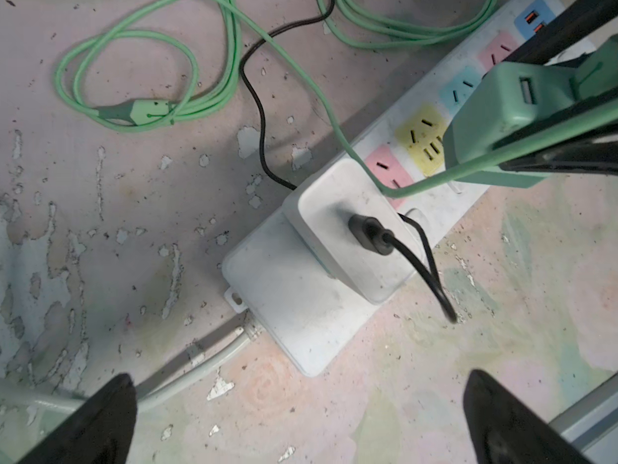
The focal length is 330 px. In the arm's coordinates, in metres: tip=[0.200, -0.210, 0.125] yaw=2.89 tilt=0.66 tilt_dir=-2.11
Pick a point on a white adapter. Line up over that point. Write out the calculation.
White adapter: at (338, 193)
Spot straight below the gripper: (259, 323)
Gap right in the image ~ 0.024 m
Gap up in the image ~ 0.057 m
Image right, in the arm's axes = (cos(yaw), sin(yaw)) = (cos(2.89), sin(2.89)) = (-0.969, 0.249)
Image up, in the arm's axes = (-sin(yaw), cos(yaw)) = (-0.249, -0.969)
Move = gap right * image right + gap up * image up = 0.024 * (-0.969, 0.249) + 0.057 * (-0.249, -0.969) = (-0.037, -0.049) m
New position = tip + move = (0.200, -0.210) + (-0.037, -0.049) = (0.163, -0.259) m
Distance to move = sqrt((-0.037)**2 + (-0.049)**2) = 0.061 m
Lined up before the move (within 0.02 m)? 0.061 >= 0.02, so no
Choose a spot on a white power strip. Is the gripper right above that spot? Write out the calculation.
White power strip: at (308, 309)
Spot straight below the gripper: (259, 323)
Gap right in the image ~ 0.026 m
Gap up in the image ~ 0.006 m
Image right, in the arm's axes = (cos(yaw), sin(yaw)) = (cos(2.89), sin(2.89)) = (-0.969, 0.249)
Image up, in the arm's axes = (-sin(yaw), cos(yaw)) = (-0.249, -0.969)
Move = gap right * image right + gap up * image up = 0.026 * (-0.969, 0.249) + 0.006 * (-0.249, -0.969) = (-0.027, 0.001) m
New position = tip + move = (0.200, -0.210) + (-0.027, 0.001) = (0.173, -0.209) m
Distance to move = sqrt((-0.027)**2 + 0.001**2) = 0.027 m
Lined up (within 0.02 m)? 0.027 >= 0.02, so no
